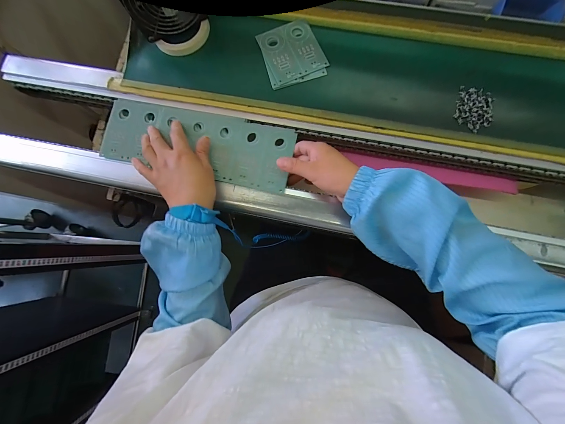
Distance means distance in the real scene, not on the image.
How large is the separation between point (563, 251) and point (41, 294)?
1698 millimetres

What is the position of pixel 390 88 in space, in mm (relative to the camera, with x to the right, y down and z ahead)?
(179, -206, 422)

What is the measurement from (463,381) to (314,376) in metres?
0.141

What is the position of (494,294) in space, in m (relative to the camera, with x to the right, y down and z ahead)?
(0.225, 0.087, 0.269)

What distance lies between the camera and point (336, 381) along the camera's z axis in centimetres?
22.1

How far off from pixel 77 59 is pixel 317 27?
2.220 ft

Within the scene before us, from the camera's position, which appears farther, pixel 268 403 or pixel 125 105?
pixel 125 105

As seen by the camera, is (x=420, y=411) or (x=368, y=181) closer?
(x=420, y=411)

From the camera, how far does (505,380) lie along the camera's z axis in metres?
0.255

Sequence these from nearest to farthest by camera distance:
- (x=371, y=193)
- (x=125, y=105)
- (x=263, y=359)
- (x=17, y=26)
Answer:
(x=263, y=359) < (x=371, y=193) < (x=125, y=105) < (x=17, y=26)

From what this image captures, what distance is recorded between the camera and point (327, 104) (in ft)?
1.366

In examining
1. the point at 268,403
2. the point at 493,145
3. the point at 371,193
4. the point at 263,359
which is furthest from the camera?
the point at 493,145

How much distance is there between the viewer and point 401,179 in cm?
29.1

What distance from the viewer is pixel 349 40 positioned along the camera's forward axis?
1.425ft

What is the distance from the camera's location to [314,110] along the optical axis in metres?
0.412

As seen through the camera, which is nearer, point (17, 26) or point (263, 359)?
point (263, 359)

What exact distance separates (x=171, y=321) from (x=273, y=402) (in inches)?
7.92

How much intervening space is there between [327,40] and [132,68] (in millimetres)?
345

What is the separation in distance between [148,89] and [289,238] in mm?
386

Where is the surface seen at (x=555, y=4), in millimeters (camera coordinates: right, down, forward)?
(523, -397, 485)

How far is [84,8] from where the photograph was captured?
678 mm

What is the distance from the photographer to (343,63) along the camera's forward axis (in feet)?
1.386

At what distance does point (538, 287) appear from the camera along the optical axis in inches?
10.10
